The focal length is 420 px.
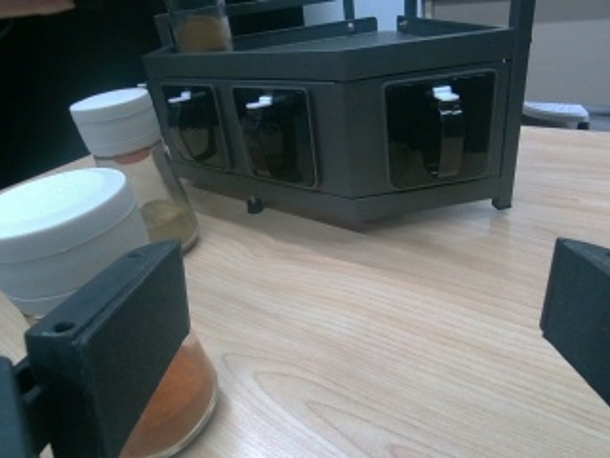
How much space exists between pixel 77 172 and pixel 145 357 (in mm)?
131

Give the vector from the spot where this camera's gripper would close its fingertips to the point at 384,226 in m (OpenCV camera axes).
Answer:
(0.058, -0.009, 0.268)

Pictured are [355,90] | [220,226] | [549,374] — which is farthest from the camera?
[220,226]

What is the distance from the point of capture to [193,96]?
1.337 feet

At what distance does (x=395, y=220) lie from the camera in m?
0.38

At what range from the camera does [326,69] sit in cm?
30.4

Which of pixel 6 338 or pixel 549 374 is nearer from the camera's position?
pixel 549 374

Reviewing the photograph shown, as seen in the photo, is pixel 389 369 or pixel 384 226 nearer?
pixel 389 369

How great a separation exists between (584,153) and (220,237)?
1.355ft

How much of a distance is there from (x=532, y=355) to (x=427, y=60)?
0.687ft

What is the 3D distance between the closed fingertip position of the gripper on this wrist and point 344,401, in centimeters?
14.3

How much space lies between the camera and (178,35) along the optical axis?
1.489 ft

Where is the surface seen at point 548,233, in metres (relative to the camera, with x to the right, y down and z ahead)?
(0.200, 0.004, 0.329)

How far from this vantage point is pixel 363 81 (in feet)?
0.98

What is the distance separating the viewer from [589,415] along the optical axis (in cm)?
19.4

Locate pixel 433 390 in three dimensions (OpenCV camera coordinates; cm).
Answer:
(7.0, 8.8, 22.2)

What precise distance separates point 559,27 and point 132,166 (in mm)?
1569

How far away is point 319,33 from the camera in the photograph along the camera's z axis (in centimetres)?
56.1

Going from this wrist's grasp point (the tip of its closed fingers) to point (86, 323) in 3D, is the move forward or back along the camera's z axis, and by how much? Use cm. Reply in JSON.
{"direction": "back", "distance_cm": 4.6}

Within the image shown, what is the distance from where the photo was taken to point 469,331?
254mm

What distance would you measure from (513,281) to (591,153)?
10.62 inches

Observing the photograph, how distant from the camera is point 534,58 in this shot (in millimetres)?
1441

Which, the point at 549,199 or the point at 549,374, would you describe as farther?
the point at 549,199

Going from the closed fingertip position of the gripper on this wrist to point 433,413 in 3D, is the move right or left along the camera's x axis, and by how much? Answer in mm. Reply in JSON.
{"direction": "right", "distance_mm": 51}

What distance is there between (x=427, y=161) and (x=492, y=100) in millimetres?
65

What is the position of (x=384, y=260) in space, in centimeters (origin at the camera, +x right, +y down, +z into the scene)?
(6.4, 2.5, 33.2)

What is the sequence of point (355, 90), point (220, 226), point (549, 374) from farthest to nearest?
point (220, 226)
point (355, 90)
point (549, 374)
